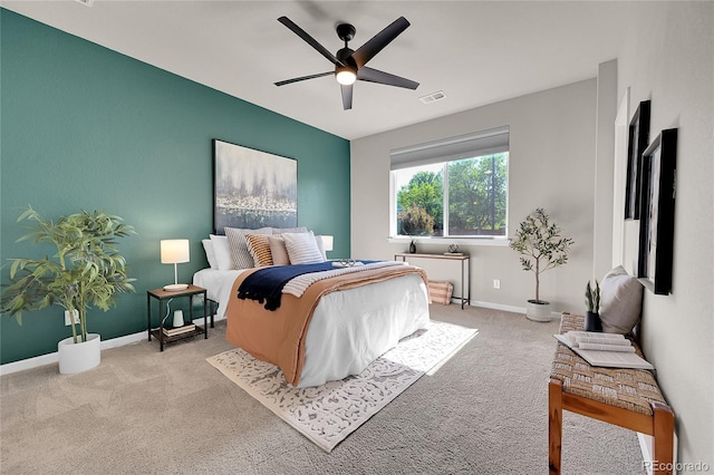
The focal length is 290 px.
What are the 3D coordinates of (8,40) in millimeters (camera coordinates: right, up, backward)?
(-2726, 1539, -2291)

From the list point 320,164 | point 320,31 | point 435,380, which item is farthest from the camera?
point 320,164

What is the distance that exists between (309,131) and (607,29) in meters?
3.73

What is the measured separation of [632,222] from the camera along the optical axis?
6.46 ft

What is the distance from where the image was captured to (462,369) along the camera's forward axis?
7.59ft

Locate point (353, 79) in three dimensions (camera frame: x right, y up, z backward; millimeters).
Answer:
(-32, 1301, -2416)

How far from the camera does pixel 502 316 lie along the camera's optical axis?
3711mm

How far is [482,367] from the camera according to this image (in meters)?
2.35

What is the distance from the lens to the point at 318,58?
9.45 feet

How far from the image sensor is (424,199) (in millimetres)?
4863

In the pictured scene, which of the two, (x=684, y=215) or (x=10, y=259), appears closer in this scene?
(x=684, y=215)

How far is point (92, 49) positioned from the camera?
2676 mm

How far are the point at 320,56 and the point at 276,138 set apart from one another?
5.56ft

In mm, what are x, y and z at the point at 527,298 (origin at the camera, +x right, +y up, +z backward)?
(2212, -791, -3811)

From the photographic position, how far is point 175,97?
127 inches

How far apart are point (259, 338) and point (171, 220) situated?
1.83m

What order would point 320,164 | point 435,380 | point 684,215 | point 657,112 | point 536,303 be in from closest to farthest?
point 684,215
point 657,112
point 435,380
point 536,303
point 320,164

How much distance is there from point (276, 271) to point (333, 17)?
2.14 meters

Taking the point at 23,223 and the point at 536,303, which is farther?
the point at 536,303

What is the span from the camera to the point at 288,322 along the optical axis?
6.83 ft

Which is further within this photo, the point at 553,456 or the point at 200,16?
the point at 200,16

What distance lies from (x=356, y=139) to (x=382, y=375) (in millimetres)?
4433

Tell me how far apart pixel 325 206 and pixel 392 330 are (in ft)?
9.83
